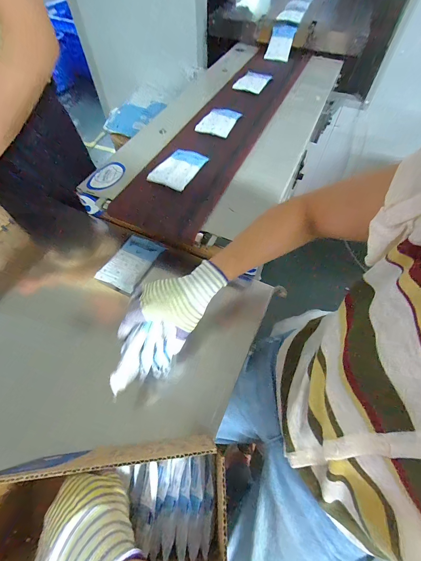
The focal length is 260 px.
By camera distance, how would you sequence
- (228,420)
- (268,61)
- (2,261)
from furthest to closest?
1. (268,61)
2. (2,261)
3. (228,420)

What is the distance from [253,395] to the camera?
1.690 ft

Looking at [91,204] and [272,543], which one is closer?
[272,543]

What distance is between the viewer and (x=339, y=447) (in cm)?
30.9

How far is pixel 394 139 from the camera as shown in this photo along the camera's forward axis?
3.792ft

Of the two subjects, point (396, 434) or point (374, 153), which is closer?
point (396, 434)

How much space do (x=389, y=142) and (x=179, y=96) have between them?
1015mm

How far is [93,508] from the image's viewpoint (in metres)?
0.212

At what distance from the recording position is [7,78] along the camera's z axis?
1.377ft

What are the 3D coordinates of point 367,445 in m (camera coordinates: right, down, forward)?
(0.167, 0.176, 0.272)

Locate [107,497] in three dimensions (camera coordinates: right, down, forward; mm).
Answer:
(-92, 192, 226)

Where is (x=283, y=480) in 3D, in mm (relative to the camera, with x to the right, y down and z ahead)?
(125, 340, 434)

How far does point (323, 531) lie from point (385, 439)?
0.272 metres

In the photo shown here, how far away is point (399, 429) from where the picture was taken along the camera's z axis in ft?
0.763

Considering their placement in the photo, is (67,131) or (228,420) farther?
(67,131)

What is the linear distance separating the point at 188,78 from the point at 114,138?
45.7cm

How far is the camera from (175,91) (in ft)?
4.129

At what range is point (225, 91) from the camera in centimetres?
96.5

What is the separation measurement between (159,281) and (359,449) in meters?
0.323

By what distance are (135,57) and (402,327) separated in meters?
1.620

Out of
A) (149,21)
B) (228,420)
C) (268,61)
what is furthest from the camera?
(149,21)

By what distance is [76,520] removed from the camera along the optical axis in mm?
206

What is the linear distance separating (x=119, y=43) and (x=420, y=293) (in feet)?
5.372
